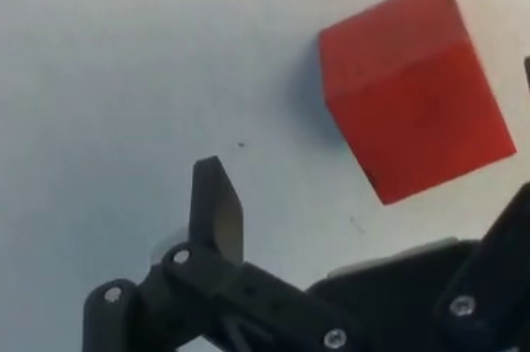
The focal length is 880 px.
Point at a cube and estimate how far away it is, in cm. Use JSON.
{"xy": [417, 88], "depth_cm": 28.2}
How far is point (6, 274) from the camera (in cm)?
39.9
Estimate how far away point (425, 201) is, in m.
0.371
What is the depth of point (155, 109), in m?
0.345
